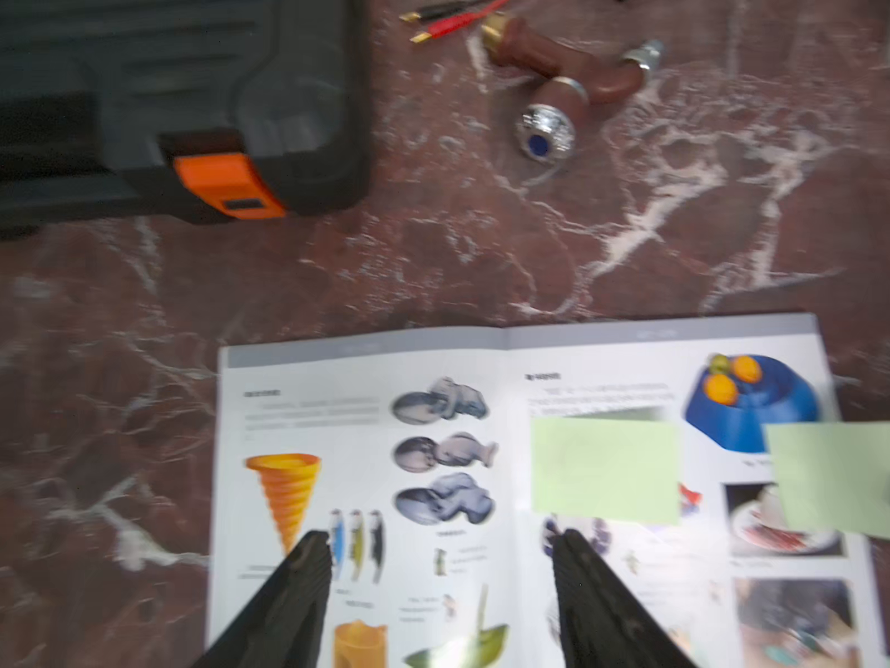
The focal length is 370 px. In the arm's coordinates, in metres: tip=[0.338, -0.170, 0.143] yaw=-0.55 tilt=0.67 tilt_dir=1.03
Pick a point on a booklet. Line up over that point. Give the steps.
Booklet: at (376, 430)
Going straight down, the gripper lands at: (442, 470)
Error right in the image ≈ -0.039 m
Error up in the image ≈ 0.022 m
Image right, in the arm's axes = (cos(yaw), sin(yaw)) = (cos(-0.55), sin(-0.55)) = (0.853, -0.523)
Image up, in the arm's axes = (-sin(yaw), cos(yaw)) = (0.523, 0.853)
Move = error right × image right + error up × image up = -0.039 × (0.853, -0.523) + 0.022 × (0.523, 0.853) = (-0.022, 0.039) m
Goal = tip + move = (0.338, -0.170) + (-0.022, 0.039) = (0.316, -0.131) m
Length of the move = √((-0.022)² + 0.039²) = 0.045 m
Lined up before moving (within 0.02 m)? 0.045 ≥ 0.02, so no
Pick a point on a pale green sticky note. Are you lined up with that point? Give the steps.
Pale green sticky note: at (602, 465)
Going straight down, the gripper lands at: (442, 470)
Error right in the image ≈ 0.094 m
Error up in the image ≈ 0.002 m
Image right, in the arm's axes = (cos(yaw), sin(yaw)) = (cos(-0.55), sin(-0.55)) = (0.853, -0.523)
Image up, in the arm's axes = (-sin(yaw), cos(yaw)) = (0.523, 0.853)
Move = error right × image right + error up × image up = 0.094 × (0.853, -0.523) + 0.002 × (0.523, 0.853) = (0.081, -0.047) m
Goal = tip + move = (0.338, -0.170) + (0.081, -0.047) = (0.419, -0.217) m
Length of the move = √(0.081² + (-0.047)²) = 0.094 m
Lined up (within 0.02 m)? 0.094 ≥ 0.02, so no
